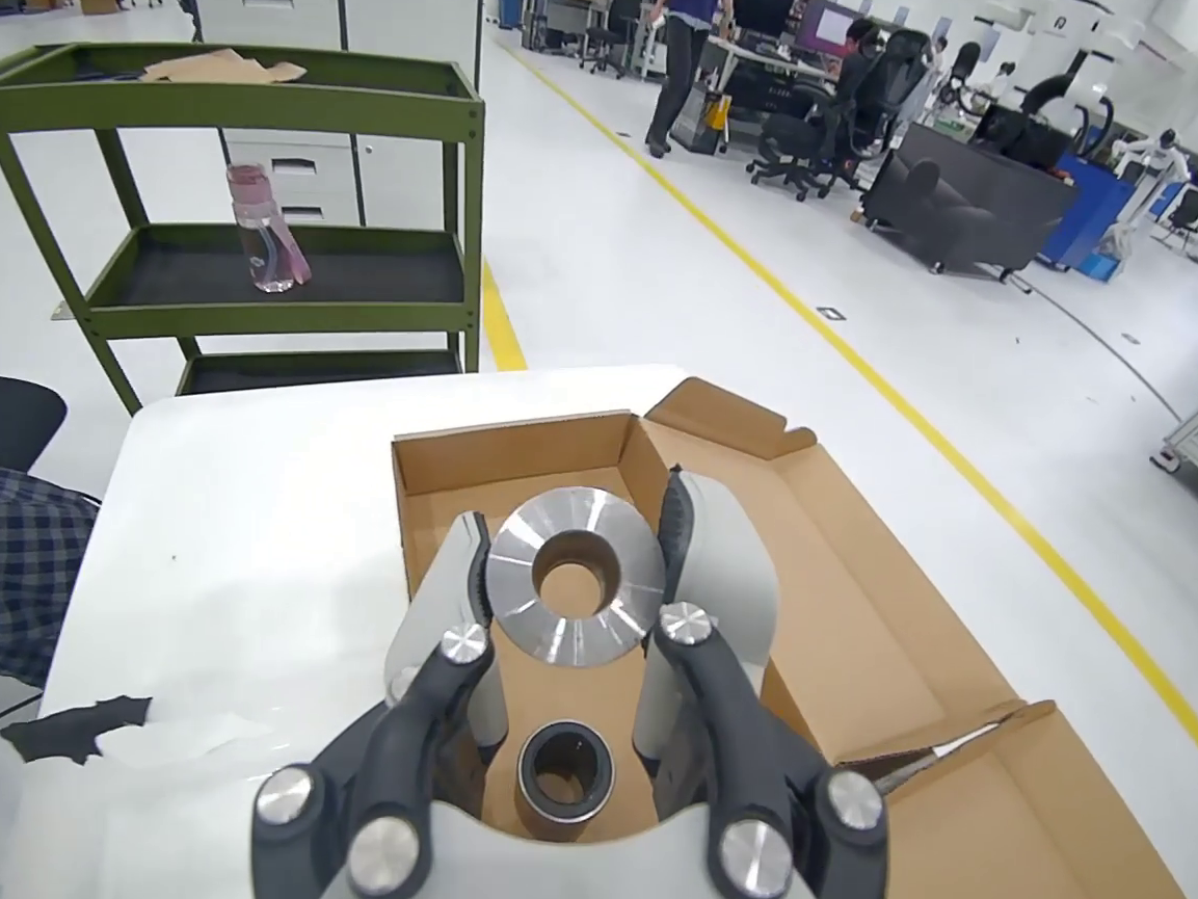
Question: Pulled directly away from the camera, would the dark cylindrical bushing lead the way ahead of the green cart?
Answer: no

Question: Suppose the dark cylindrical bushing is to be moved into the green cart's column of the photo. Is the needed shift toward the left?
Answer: yes

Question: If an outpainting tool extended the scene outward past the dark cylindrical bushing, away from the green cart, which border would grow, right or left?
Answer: right

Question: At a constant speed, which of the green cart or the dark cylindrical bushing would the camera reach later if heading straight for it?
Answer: the green cart

